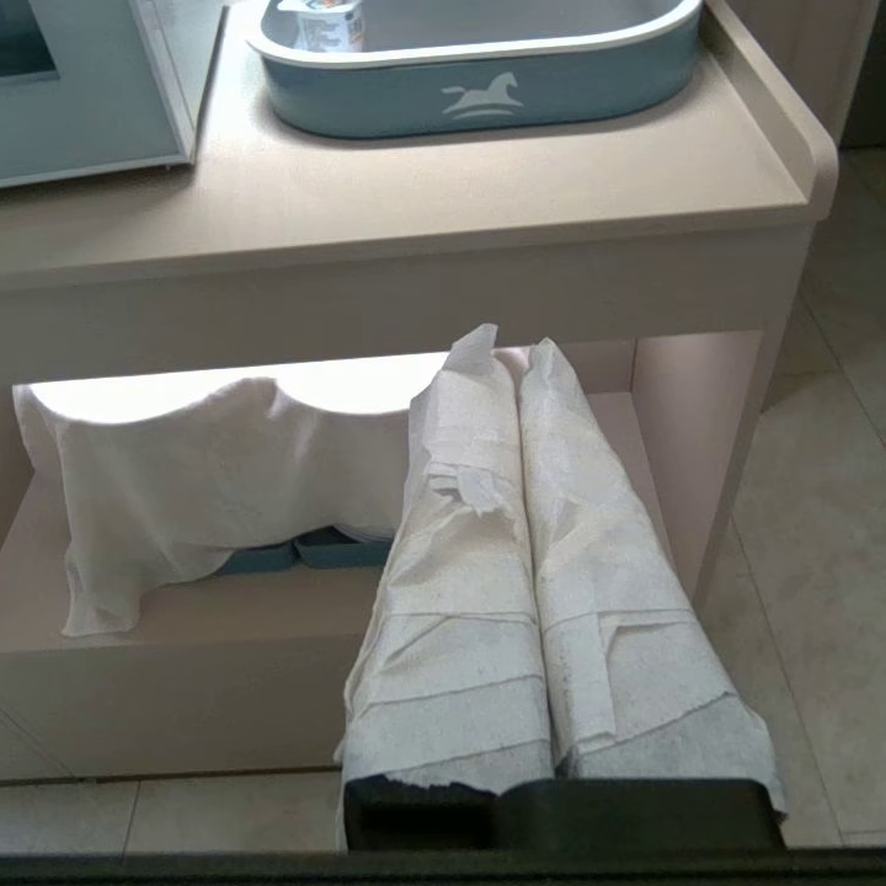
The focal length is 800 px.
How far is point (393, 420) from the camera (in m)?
0.737
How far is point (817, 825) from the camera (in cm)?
106.1
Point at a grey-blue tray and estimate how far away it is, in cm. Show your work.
Position in the image: (587, 80)
Endpoints: (265, 70), (694, 70)
Size in the image = 694 - 265 = 429 px
Physical size ≈ 31.3 cm
Distance from the camera = focal length * physical size / size in the image = 800 * 31.3 / 429 = 58.4 cm
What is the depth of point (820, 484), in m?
1.411
